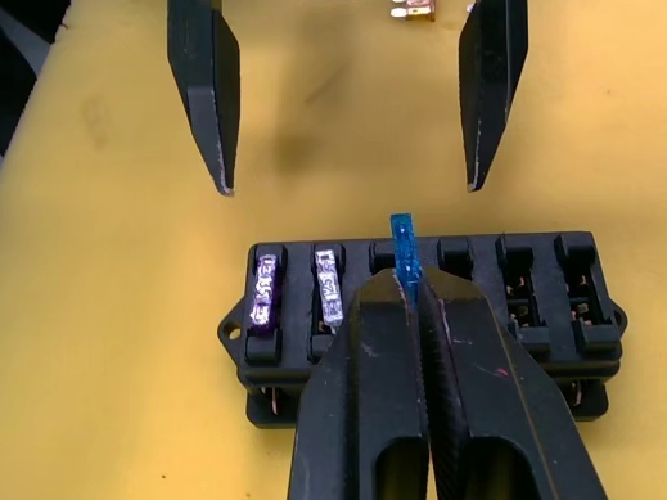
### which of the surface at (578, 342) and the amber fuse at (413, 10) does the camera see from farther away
the amber fuse at (413, 10)

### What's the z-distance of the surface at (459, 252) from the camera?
approx. 12.4 centimeters

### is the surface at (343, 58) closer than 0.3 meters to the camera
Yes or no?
yes

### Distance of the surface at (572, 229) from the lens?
approx. 15.3 centimeters

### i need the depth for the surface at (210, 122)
approx. 14.1 centimeters

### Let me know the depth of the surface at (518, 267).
approx. 12.2 centimeters

